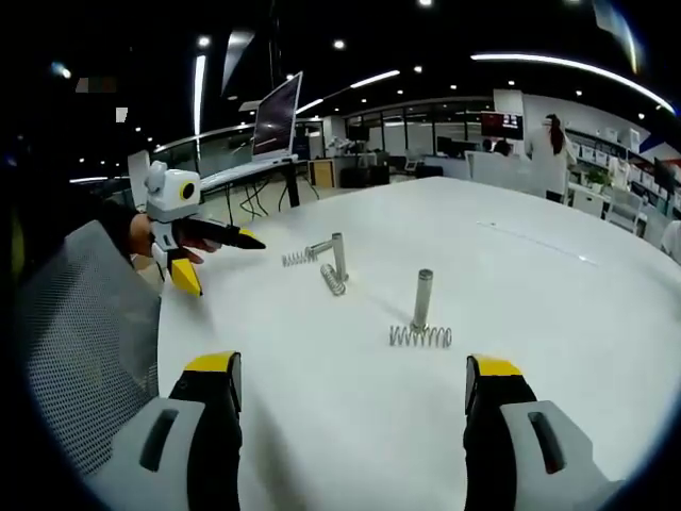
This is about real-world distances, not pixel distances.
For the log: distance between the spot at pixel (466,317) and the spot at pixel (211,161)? 596.0 cm.
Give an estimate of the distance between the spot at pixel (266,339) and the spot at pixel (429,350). 14.5 cm.
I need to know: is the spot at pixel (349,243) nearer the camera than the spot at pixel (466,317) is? No.
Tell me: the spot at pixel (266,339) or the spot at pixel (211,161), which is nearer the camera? The spot at pixel (266,339).
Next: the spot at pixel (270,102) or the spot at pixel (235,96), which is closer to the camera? The spot at pixel (270,102).
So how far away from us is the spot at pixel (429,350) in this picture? 16.5 cm.
